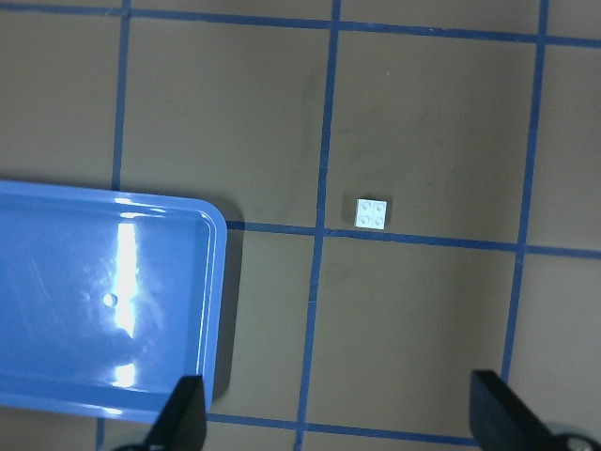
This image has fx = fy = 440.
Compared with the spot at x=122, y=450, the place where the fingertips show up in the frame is higher.
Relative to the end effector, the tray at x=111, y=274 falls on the left.
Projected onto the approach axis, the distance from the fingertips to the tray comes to 360 mm.
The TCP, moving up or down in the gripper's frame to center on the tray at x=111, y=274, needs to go 41 mm down.
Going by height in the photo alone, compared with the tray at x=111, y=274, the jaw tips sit lower.
